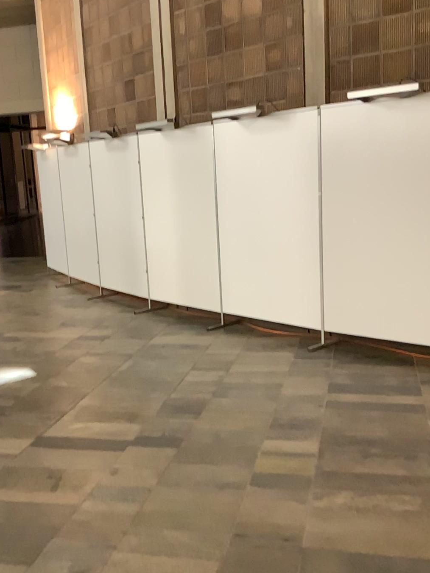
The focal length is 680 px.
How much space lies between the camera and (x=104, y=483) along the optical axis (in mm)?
3404

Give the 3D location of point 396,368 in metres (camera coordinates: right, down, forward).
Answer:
(1.31, 0.60, 4.98)

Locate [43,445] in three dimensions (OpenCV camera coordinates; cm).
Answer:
(-100, 93, 391)

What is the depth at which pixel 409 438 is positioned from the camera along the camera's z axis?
3783mm

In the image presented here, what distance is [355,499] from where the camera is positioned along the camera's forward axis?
316 centimetres

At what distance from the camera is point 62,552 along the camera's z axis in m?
2.79

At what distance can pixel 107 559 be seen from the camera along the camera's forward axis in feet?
8.98

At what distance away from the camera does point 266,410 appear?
4301 millimetres

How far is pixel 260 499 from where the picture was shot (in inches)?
126

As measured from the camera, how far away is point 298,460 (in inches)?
140

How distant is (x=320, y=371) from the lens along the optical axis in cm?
498

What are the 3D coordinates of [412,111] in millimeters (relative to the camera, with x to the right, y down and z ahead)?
(1413, -1256, 4915)
